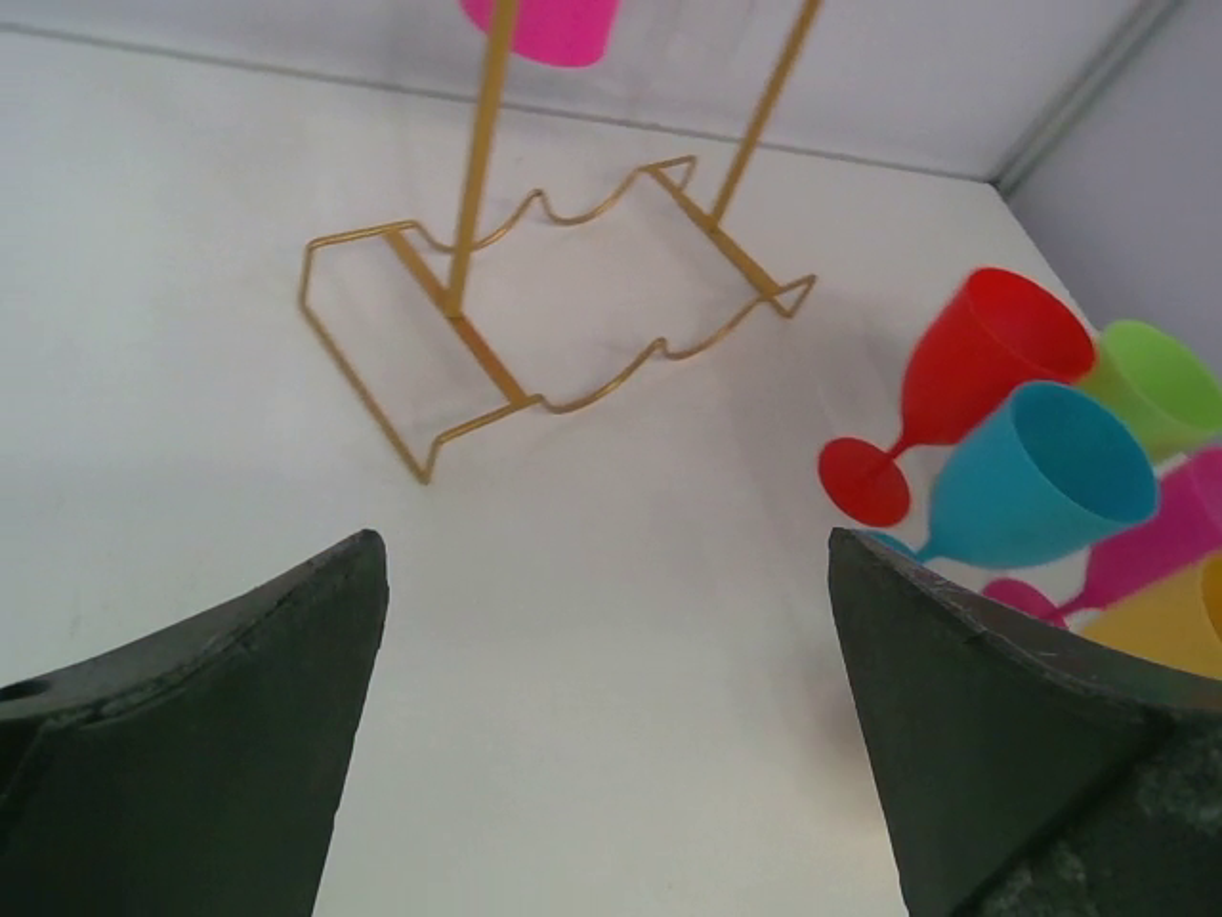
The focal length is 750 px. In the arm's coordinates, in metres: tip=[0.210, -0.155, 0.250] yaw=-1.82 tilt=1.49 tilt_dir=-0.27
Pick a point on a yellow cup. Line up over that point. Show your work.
Yellow cup: pixel (1169, 621)
Spot straight below the gripper: (447, 792)
Gap right in the picture: about 0.236 m
Gap up in the picture: about 0.037 m
Picture right, in the arm's axes = (cos(yaw), sin(yaw)) = (cos(-1.82), sin(-1.82)) = (-0.247, -0.969)
Picture up, in the arm's axes = (-sin(yaw), cos(yaw)) = (0.969, -0.247)
Move = gap right * picture right + gap up * picture up = 0.236 * (-0.247, -0.969) + 0.037 * (0.969, -0.247) = (-0.022, -0.238) m
Goal = tip + move = (0.210, -0.155) + (-0.022, -0.238) = (0.188, -0.393) m
Distance to move = sqrt((-0.022)^2 + (-0.238)^2) = 0.239 m
Lined up before moving (within 0.02 m)? 0.239 >= 0.02, so no
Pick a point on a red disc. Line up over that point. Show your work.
Red disc: pixel (863, 482)
Spot straight below the gripper: (447, 792)
Gap right in the picture: about 0.266 m
Gap up in the picture: about 0.221 m
Picture right, in the arm's axes = (cos(yaw), sin(yaw)) = (cos(-1.82), sin(-1.82)) = (-0.247, -0.969)
Picture up, in the arm's axes = (-sin(yaw), cos(yaw)) = (0.969, -0.247)
Move = gap right * picture right + gap up * picture up = 0.266 * (-0.247, -0.969) + 0.221 * (0.969, -0.247) = (0.148, -0.312) m
Goal = tip + move = (0.210, -0.155) + (0.148, -0.312) = (0.358, -0.467) m
Distance to move = sqrt(0.148^2 + (-0.312)^2) = 0.345 m
Lined up before moving (within 0.02 m)? 0.345 >= 0.02, so no
